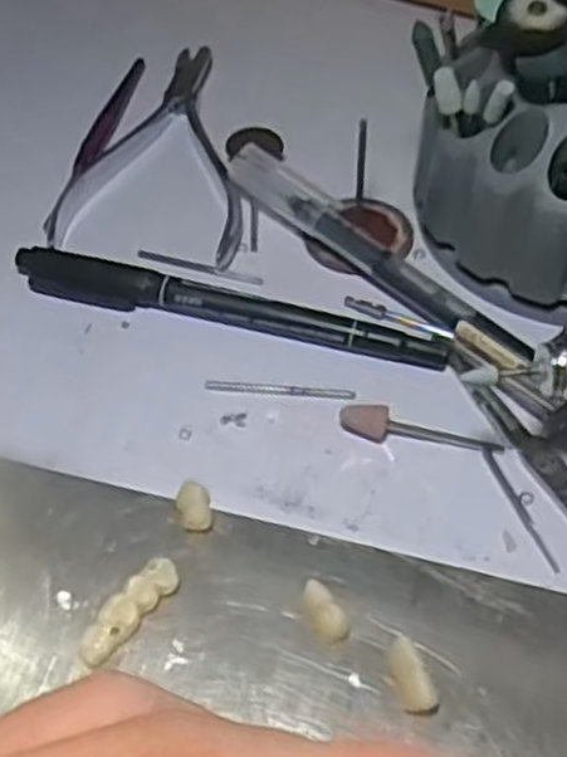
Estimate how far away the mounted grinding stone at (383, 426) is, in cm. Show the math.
Opposite edges: (347, 431), (499, 444)
Actual size across the line of sight ≈ 4.2 cm
Size in pixels = √((499 − 347)² + (444 − 431)²) = 153 px
Focal length ≈ 940 px
Distance = focal length × actual size / size in pixels = 940 × 4.2 / 153 = 25.8 cm
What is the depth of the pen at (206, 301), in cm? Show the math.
Opposite edges: (15, 265), (450, 354)
Actual size across the line of sight ≈ 13.9 cm
Size in pixels = √((450 − 15)² + (354 − 265)²) = 444 px
Distance = focal length × actual size / size in pixels = 940 × 13.9 / 444 = 29.4 cm
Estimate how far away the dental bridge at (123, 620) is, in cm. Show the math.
Opposite edges: (174, 563), (79, 658)
Actual size across the line of sight ≈ 3.3 cm
Size in pixels = √((174 − 79)² + (658 − 563)²) = 134 px
Distance = focal length × actual size / size in pixels = 940 × 3.3 / 134 = 23.1 cm
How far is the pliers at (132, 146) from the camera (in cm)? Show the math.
Opposite edges: (206, 46), (207, 269)
Actual size across the line of sight ≈ 8.3 cm
Size in pixels = √((207 − 206)² + (269 − 46)²) = 223 px
Distance = focal length × actual size / size in pixels = 940 × 8.3 / 223 = 35.0 cm
